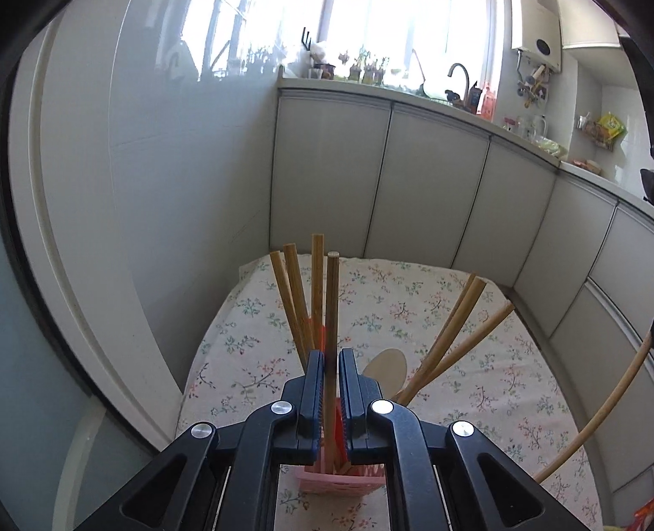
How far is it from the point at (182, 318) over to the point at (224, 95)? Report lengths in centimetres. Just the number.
48.2

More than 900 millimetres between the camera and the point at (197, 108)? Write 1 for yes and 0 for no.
0

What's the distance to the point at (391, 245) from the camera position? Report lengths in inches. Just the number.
41.5

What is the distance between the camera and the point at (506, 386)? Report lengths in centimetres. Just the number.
32.0

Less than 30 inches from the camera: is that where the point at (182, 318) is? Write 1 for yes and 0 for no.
1

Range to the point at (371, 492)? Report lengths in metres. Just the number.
0.181

